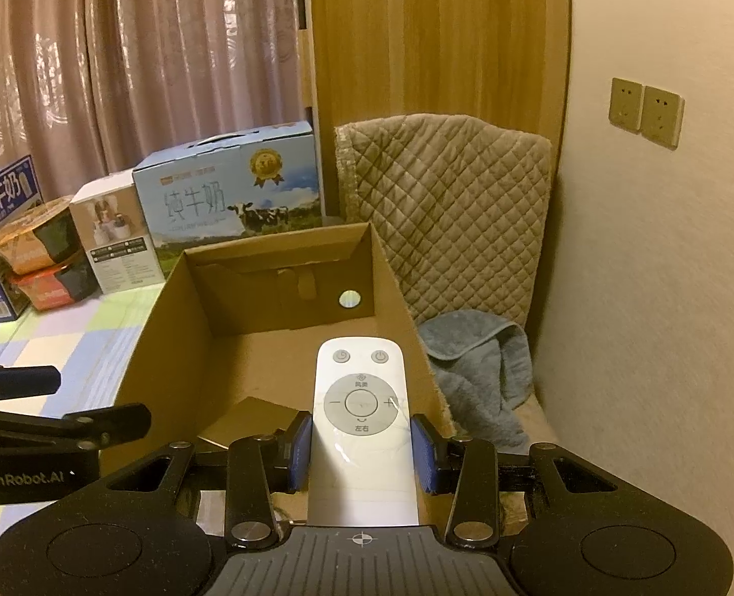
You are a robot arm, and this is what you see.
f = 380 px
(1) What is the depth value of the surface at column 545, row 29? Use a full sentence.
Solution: The range from the camera to the surface at column 545, row 29 is 53.4 cm.
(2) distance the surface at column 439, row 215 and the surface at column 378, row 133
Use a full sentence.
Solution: The distance from the surface at column 439, row 215 to the surface at column 378, row 133 is 18.7 cm.
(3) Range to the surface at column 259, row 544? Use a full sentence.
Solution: The range from the camera to the surface at column 259, row 544 is 5.0 cm.
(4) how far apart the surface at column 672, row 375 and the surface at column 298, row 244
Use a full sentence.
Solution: Between the surface at column 672, row 375 and the surface at column 298, row 244, the distance is 58.4 cm.
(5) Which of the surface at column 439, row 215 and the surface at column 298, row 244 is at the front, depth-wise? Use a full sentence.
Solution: Of the two, the surface at column 439, row 215 and the surface at column 298, row 244, the one nearest the camera is the surface at column 298, row 244.
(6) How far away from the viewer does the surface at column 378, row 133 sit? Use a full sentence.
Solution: The distance from the camera to the surface at column 378, row 133 is 59.7 cm.
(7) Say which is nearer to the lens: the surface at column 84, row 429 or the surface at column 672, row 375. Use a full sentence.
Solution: Depth-wise, of the surface at column 84, row 429 and the surface at column 672, row 375, the nearer is the surface at column 84, row 429.
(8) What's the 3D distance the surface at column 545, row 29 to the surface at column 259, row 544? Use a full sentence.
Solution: A string stretched from the surface at column 545, row 29 to the surface at column 259, row 544 would measure 82.7 cm.
